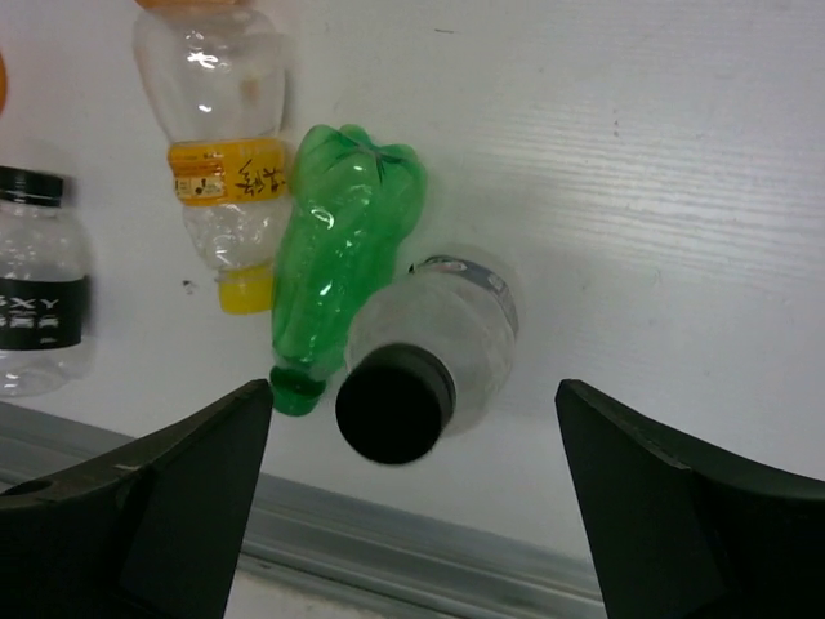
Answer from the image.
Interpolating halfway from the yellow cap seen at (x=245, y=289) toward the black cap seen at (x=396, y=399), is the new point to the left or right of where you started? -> Right.
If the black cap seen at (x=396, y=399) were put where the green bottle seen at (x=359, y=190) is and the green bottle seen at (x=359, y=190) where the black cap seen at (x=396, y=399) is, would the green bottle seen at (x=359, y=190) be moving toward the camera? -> Yes.
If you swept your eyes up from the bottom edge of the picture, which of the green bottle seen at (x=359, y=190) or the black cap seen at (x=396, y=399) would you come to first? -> The black cap.
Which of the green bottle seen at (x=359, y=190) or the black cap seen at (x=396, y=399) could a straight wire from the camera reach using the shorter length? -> The black cap.
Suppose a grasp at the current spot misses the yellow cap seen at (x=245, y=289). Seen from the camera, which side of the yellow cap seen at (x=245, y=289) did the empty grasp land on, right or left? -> Right.
